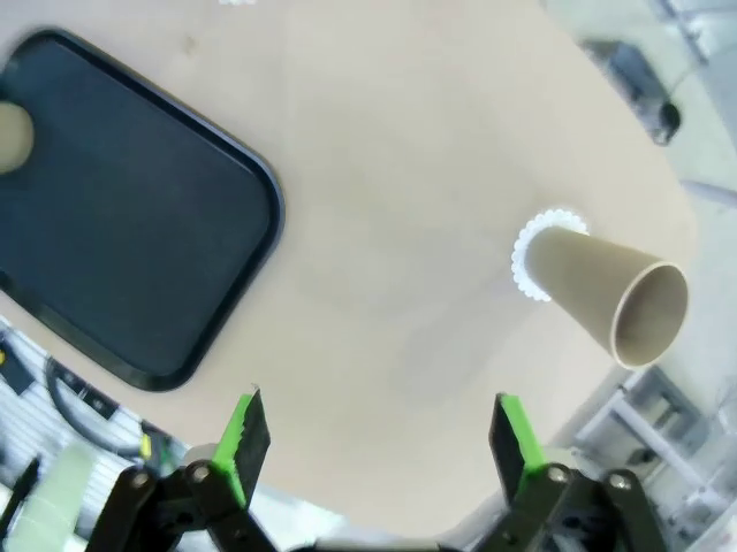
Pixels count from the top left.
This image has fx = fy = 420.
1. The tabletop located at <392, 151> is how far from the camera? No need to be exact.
0.34m
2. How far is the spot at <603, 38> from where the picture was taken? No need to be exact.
1.07m
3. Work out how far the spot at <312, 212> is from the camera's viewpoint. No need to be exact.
0.35m
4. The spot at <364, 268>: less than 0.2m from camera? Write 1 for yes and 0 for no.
0
